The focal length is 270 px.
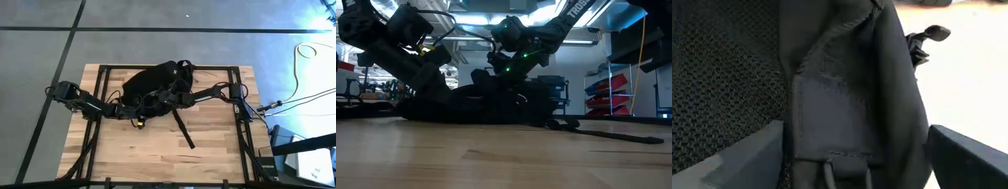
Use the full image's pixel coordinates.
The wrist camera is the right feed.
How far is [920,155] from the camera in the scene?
4.38 inches

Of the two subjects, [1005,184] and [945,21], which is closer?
[1005,184]

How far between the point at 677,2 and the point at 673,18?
1.2cm

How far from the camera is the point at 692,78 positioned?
0.403 ft

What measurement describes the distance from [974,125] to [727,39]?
155mm

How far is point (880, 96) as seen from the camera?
123 mm

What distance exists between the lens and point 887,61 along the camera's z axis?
120 mm

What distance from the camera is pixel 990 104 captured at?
18.3 cm

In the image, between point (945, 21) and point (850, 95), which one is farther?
point (945, 21)

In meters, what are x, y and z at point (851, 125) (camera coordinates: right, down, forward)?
(0.005, 0.013, 0.118)

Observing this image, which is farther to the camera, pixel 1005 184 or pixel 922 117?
pixel 922 117

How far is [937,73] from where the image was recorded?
19.6 centimetres

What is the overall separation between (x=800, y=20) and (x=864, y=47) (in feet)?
0.117

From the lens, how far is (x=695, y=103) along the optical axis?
0.118 metres

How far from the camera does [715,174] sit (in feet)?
0.209

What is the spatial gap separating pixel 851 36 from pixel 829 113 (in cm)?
3.9

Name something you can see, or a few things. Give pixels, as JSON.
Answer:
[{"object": "D-ring", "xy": [844, 182]}]

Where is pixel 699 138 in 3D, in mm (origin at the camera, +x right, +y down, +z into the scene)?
(-59, 18, 111)
